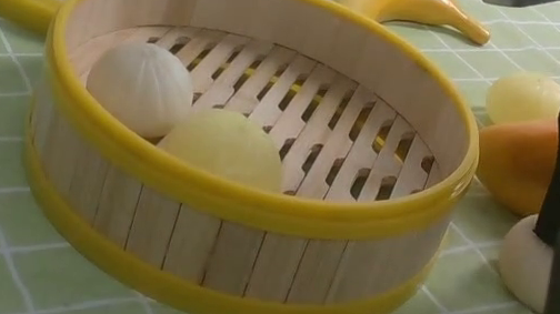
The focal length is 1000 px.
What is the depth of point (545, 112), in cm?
62.4
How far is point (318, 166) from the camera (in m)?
0.498
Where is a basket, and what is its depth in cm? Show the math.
Position in the image: (307, 257)
Opposite edges: (42, 79), (448, 223)
Size in the image = √((448 − 42)² + (223 − 79)²) = 431 px
Real size ≈ 19.3 cm
Depth = focal length × real size / size in the image = 1000 × 19.3 / 431 = 44.8 cm
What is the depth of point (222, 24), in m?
0.591
